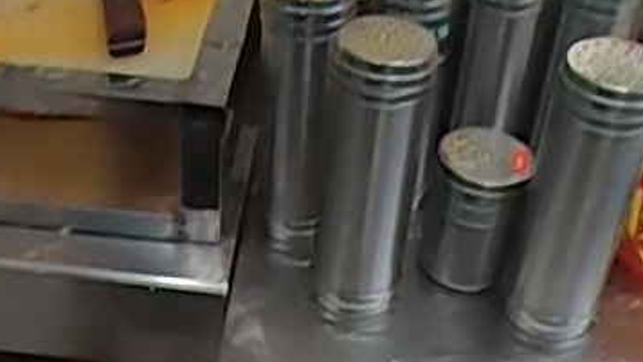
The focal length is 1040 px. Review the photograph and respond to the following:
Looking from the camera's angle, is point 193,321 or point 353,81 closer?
point 353,81

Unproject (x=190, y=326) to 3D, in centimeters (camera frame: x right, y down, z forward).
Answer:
(-9.6, 10.6, 75.5)

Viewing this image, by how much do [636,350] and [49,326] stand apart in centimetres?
42.9

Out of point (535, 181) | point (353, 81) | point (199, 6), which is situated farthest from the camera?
point (199, 6)

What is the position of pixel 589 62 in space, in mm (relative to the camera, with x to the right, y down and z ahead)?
(156, -70, 626)

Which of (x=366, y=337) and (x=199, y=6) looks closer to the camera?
(x=366, y=337)

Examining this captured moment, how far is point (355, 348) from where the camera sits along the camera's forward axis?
0.731 metres

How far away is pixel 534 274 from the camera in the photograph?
27.93 inches

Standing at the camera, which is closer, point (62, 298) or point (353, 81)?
point (353, 81)

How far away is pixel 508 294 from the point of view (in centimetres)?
73.1

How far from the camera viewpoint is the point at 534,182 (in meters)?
0.695

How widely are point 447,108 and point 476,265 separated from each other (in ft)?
0.379

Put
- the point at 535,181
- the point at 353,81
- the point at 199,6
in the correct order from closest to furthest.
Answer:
the point at 353,81 → the point at 535,181 → the point at 199,6

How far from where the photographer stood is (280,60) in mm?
700

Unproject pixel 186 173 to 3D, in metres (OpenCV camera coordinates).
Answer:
(-0.097, -0.005, 0.743)

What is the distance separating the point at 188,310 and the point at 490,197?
0.227 m

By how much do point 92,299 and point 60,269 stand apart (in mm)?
39

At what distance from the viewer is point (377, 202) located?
0.674 metres

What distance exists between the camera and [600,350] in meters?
0.752

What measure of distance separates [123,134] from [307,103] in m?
0.140

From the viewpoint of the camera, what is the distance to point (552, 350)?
2.411ft

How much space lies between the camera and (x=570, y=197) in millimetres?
666

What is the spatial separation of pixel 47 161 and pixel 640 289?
446 millimetres
